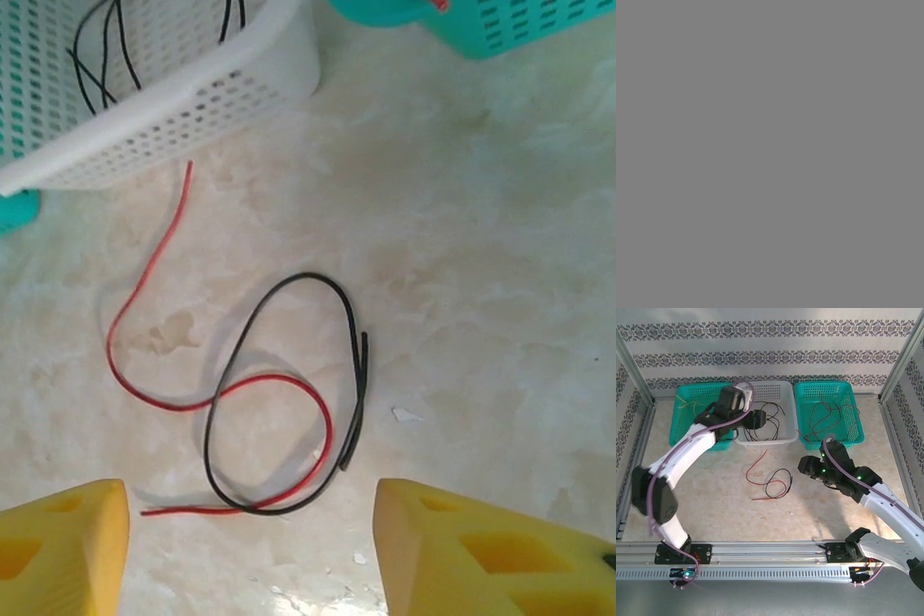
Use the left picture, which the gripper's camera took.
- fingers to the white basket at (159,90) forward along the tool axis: 17.8 centimeters
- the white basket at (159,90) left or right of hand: left
